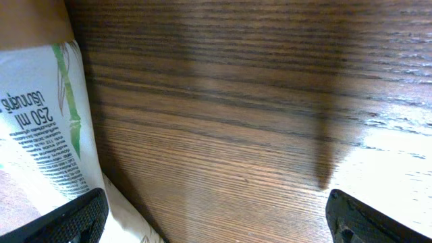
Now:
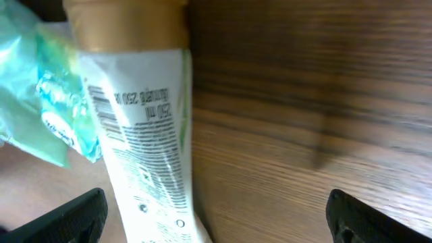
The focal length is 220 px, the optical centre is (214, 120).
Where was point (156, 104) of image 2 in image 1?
[29, 110]
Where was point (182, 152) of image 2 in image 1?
[79, 156]
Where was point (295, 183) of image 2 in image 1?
[215, 170]
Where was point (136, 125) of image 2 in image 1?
[10, 135]
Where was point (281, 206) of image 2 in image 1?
[208, 193]
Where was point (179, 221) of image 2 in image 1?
hidden
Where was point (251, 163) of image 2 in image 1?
[172, 155]
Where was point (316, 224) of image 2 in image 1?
[242, 206]
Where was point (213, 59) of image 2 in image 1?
[110, 51]
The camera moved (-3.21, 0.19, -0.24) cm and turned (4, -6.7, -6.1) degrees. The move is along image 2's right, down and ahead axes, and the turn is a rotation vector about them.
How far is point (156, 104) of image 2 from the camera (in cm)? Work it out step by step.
In image 1: (29, 110)
Lens distortion: small
Without the rotation = (29, 110) rotated by (-4, 6.7, 6.1) degrees = (71, 109)
Parallax in x = 71 − 156 = -85 px
Pixels from centre = 71 − 214 = -143 px
Depth = (focal length × move right − pixels from centre × move ahead) / parallax = (220 × (-3.21) − (-143) × (-0.24)) / (-85) = (-706.2 − 34.32) / (-85) = -740.52 / (-85) = 8.7 cm
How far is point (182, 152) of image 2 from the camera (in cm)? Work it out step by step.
In image 1: (79, 156)
Lens distortion: small
Without the rotation = (79, 156) rotated by (-4, 6.7, 6.1) degrees = (107, 157)
Parallax in x = 107 − 182 = -75 px
Pixels from centre = 107 − 214 = -107 px
Depth = (focal length × move right − pixels from centre × move ahead) / parallax = (220 × (-3.21) − (-107) × (-0.24)) / (-75) = (-706.2 − 25.68) / (-75) = -731.88 / (-75) = 9.8 cm
